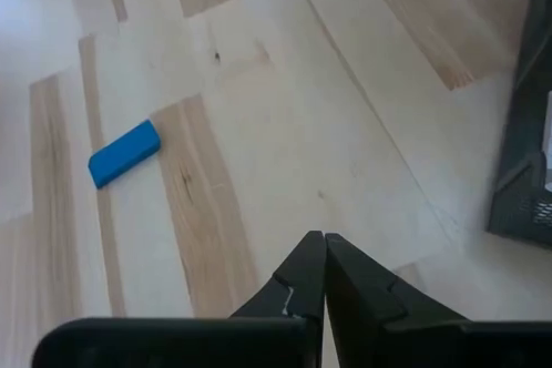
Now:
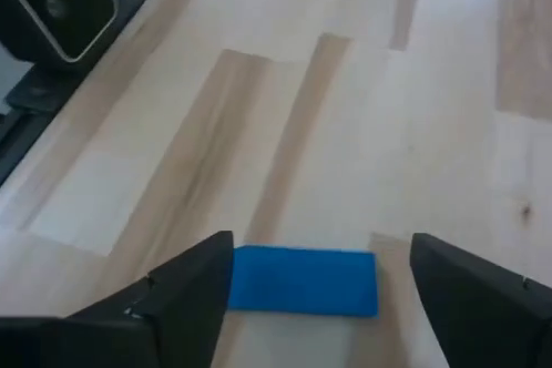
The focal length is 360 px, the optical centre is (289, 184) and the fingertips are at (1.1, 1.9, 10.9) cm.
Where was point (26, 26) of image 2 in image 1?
out of view
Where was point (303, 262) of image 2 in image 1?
[119, 143]
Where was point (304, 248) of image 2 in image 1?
[117, 138]
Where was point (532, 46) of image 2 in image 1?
out of view
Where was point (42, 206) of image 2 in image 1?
out of view
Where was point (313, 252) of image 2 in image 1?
[121, 136]
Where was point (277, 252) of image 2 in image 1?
[108, 148]
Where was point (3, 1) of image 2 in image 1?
out of view
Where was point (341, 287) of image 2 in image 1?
[141, 143]
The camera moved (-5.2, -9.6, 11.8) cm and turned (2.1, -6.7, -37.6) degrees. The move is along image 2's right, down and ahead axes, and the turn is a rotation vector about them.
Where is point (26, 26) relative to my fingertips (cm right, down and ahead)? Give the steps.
Same point in image 1: out of view, so can't triangulate
Estimated depth ≈ 13.5 cm
Right of the camera ≈ -10.0 cm
Down from the camera ≈ -6.0 cm
Offset = (right, down, depth) − fingertips = (-10.0, -6.0, 13.5) − (1.1, 1.9, 10.9) = (-11.1, -7.9, 2.6) cm
If I closed now, would that point be between the fingertips? no
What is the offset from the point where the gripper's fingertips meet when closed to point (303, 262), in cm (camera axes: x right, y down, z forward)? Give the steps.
Same point in image 1: (119, 143)
Lens distortion: small
With the camera's turn undone = (119, 143) rotated by (-2.1, 6.7, 37.6) degrees = (219, 79)
Disparity in y = 79 − 262 = -183 px
Pixels from centre = 79 − 184 = -105 px
Depth = (focal length × move down − pixels from centre × move ahead) ÷ disparity = (360 × (-9.6) − (-105) × 11.8) ÷ (-183) = (-3456 − (-1239)) ÷ (-183) = -2217 ÷ (-183) = 12.1 cm
Right of the camera = (x − centre x) × depth ÷ focal length = (303 − 289) × 12.1 ÷ 360 = 0.5 cm
Down from the camera = (y − centre y) × depth ÷ focal length = (262 − 184) × 12.1 ÷ 360 = 2.6 cm
Offset = (right, down, depth) − fingertips = (0.5, 2.6, 12.1) − (1.1, 1.9, 10.9) = (-0.6, 0.7, 1.2) cm
If I closed now, would that point be between the fingertips? maybe
